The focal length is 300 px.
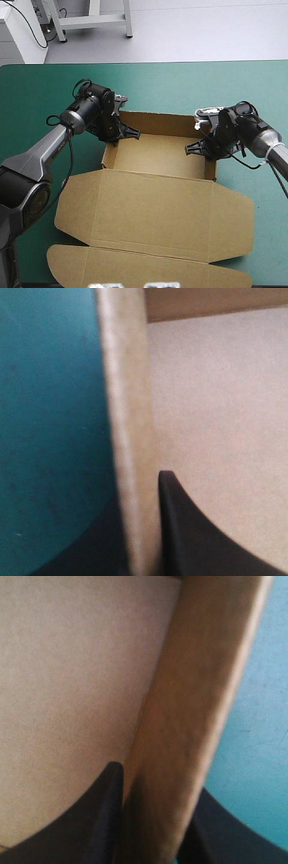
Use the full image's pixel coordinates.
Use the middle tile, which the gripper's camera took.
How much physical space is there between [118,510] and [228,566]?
0.122 ft

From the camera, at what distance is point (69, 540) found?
172mm

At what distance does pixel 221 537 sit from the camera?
0.243ft

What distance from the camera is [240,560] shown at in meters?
0.063

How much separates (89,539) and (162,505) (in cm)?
2.9

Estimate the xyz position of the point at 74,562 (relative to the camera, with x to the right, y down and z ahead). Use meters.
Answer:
(-0.015, 0.027, 0.064)

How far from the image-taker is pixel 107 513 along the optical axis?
88 mm

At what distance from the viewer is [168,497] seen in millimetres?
95

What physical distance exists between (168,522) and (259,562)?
29 mm

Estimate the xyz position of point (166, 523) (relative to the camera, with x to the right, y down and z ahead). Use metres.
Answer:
(0.007, 0.027, 0.089)

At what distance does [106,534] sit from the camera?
77 millimetres

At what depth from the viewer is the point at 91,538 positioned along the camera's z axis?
0.246ft

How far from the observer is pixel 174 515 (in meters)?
0.085

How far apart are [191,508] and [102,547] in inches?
1.18
